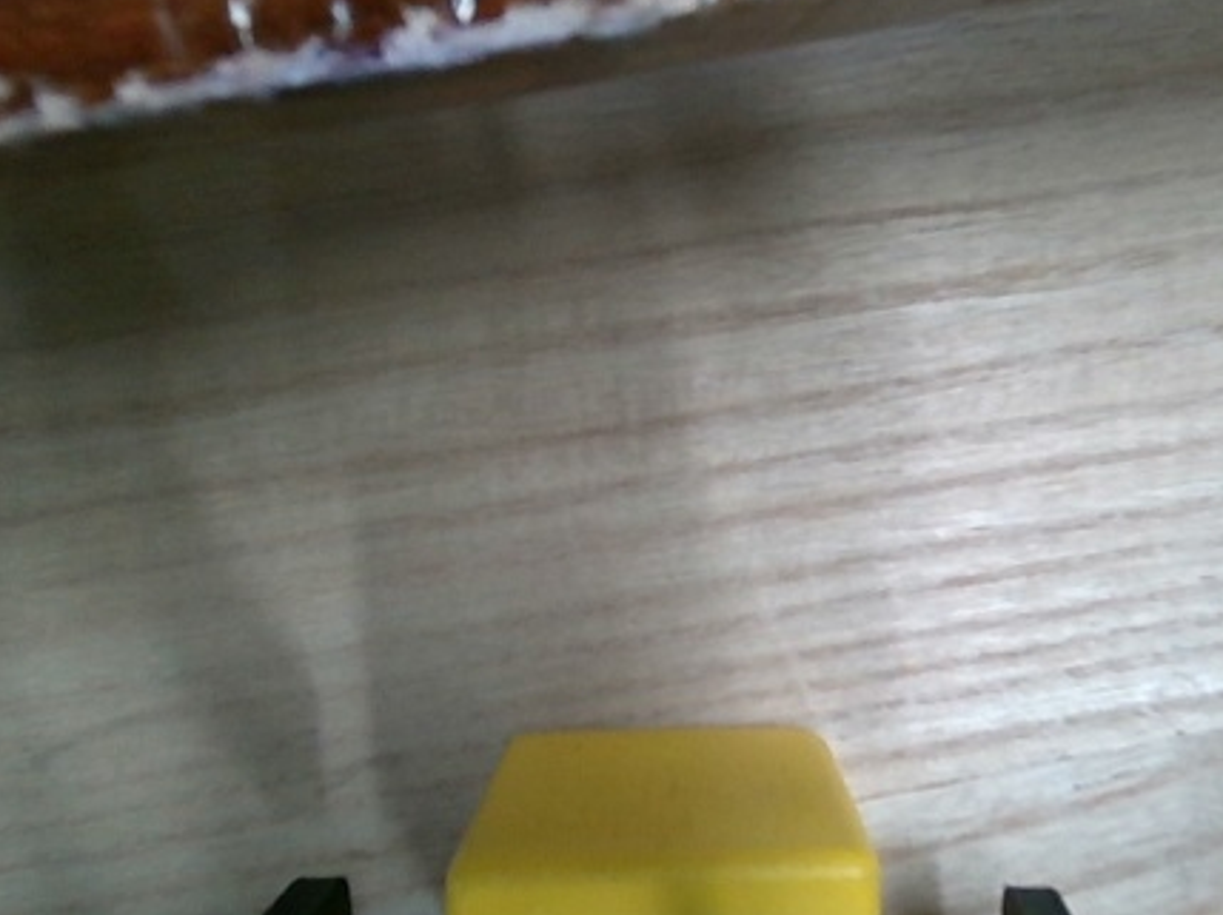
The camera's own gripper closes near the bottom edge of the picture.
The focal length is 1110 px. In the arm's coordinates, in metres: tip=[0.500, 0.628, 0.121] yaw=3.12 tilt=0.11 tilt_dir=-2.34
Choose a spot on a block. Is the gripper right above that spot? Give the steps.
Block: at (659, 890)
Spot straight below the gripper: (687, 913)
Error right in the image ~ -0.003 m
Error up in the image ~ 0.018 m
Image right, in the arm's axes = (cos(yaw), sin(yaw)) = (cos(3.12), sin(3.12)) = (-1.000, 0.022)
Image up, in the arm's axes = (-sin(yaw), cos(yaw)) = (-0.022, -1.000)
Move = error right * image right + error up * image up = -0.003 * (-1.000, 0.022) + 0.018 * (-0.022, -1.000) = (0.003, -0.018) m
New position = tip + move = (0.500, 0.628) + (0.003, -0.018) = (0.503, 0.610) m
Distance to move = sqrt(0.003**2 + (-0.018)**2) = 0.018 m
Lined up (within 0.02 m)? 0.018 < 0.02, so yes
